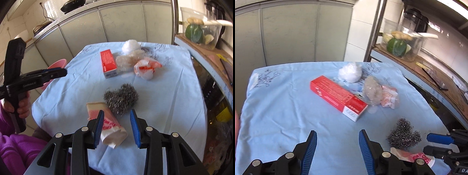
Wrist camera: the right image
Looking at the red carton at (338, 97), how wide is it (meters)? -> 0.047 m
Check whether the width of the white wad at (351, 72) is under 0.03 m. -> no
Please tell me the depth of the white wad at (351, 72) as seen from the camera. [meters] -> 0.299 m
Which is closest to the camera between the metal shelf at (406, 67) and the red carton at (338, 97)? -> the red carton
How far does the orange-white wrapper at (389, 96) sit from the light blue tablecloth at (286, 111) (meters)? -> 0.231 m
